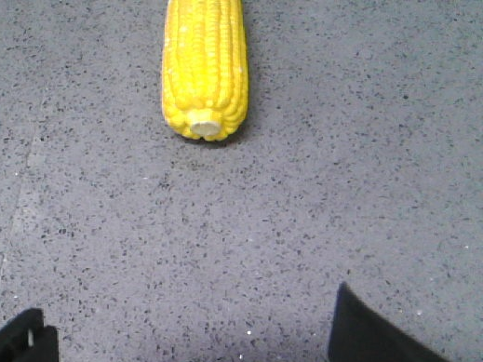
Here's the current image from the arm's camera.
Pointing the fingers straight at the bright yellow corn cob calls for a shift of 0.9 cm to the right and 6.3 cm up.
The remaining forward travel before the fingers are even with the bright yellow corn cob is 17.8 cm.
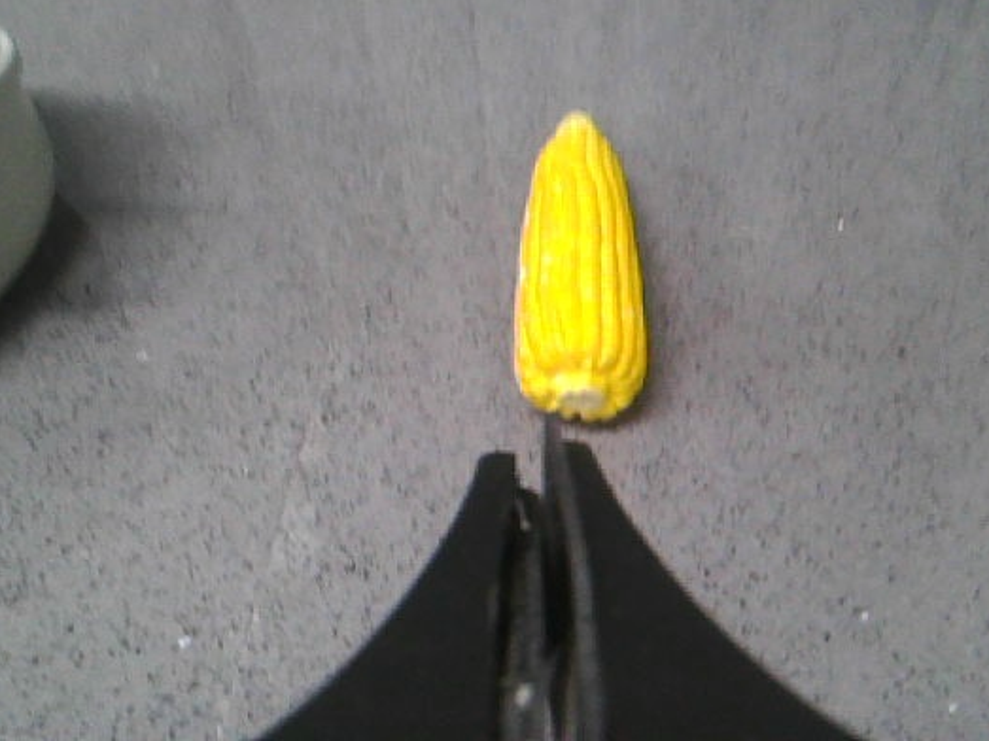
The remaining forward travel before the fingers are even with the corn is 22.6 cm.
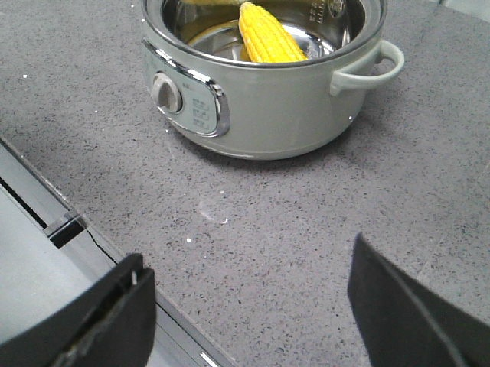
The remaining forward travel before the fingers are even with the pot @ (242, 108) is 23.3 cm.
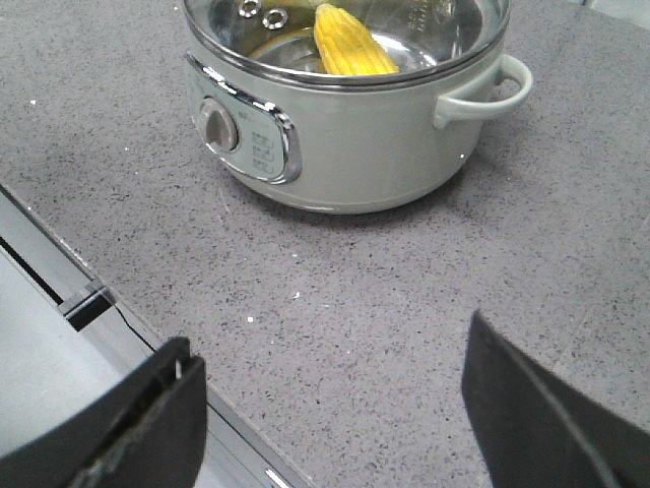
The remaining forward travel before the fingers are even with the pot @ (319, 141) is 23.3 cm.
